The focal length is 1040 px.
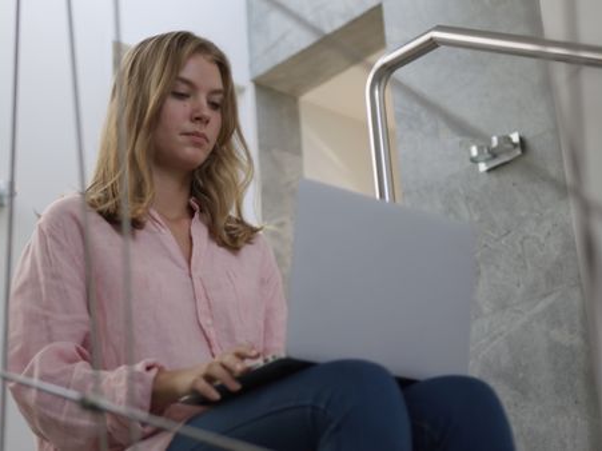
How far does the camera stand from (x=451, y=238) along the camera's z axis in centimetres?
103

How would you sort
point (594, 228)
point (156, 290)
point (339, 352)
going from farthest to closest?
point (594, 228) > point (156, 290) > point (339, 352)

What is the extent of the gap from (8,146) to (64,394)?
2.27 m

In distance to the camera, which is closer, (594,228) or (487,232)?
(594,228)

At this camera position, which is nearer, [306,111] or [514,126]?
[514,126]

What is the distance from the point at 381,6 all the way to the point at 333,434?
2378mm

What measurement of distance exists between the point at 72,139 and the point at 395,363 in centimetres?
219

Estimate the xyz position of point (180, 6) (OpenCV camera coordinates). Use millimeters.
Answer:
(-401, -732, 3439)

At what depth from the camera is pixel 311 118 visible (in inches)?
150

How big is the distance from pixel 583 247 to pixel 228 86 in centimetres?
100

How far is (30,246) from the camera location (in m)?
1.12

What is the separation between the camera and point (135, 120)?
1235mm

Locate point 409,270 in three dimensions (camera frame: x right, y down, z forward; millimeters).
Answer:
(102, 42, 983)

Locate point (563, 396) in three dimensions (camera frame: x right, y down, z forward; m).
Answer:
(0.53, 0.35, 2.13)

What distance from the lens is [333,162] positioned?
12.9ft

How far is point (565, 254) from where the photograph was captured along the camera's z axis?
2.20 m

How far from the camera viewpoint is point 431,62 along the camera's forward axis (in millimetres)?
2687

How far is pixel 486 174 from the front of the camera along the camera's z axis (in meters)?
2.45

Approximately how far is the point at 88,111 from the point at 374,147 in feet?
5.15

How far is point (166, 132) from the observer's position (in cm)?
125

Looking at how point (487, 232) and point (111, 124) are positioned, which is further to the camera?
point (487, 232)

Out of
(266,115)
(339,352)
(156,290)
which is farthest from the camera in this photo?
(266,115)

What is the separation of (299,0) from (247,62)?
0.30 m
